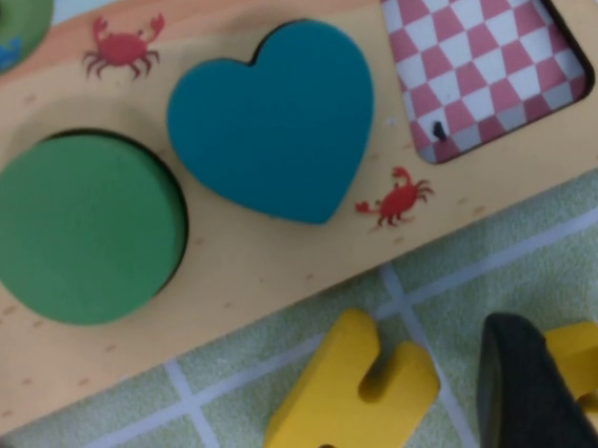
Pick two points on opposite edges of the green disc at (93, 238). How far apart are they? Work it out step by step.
Real size ≈ 3.3 cm
Edges: (93, 134), (93, 324)
Size in pixels = 324 − 134 = 190 px
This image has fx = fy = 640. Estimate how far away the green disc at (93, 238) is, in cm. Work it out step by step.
Depth = focal length × real size ÷ size in pixels = 640 × 3.3 ÷ 190 = 11.1 cm
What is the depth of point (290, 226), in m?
0.116
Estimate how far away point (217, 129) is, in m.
0.108
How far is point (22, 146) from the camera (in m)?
0.114
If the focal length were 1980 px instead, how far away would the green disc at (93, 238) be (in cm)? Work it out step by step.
Depth = focal length × real size ÷ size in pixels = 1980 × 3.3 ÷ 190 = 34.4 cm
